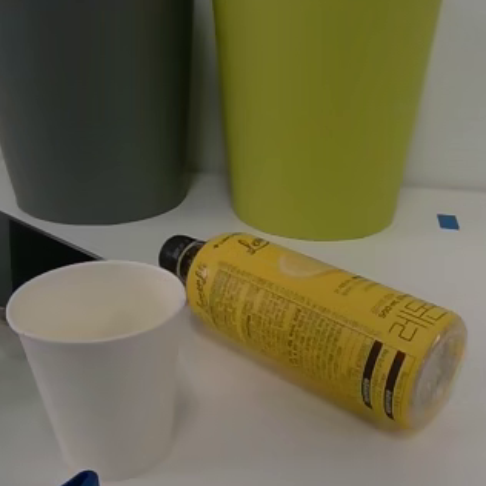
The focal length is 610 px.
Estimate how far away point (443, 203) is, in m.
0.643
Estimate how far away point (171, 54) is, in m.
0.498
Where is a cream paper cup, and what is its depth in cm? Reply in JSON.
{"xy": [102, 360], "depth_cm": 23.1}
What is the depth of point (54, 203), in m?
0.522
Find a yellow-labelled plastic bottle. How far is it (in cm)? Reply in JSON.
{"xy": [319, 328], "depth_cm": 31.4}
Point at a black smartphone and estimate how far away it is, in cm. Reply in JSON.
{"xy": [11, 256], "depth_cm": 38.9}
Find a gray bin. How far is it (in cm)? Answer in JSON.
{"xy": [80, 68], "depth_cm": 45.8}
